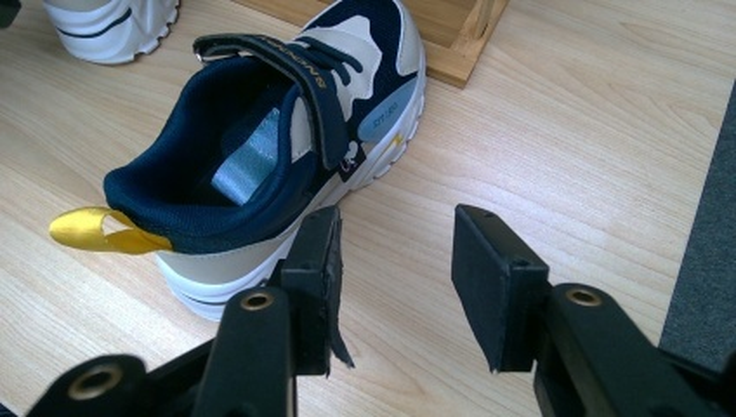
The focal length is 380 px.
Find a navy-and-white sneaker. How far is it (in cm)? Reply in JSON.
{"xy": [290, 125], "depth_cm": 15.8}
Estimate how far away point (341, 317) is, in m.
0.219
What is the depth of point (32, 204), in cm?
25.4
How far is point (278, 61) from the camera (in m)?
0.162
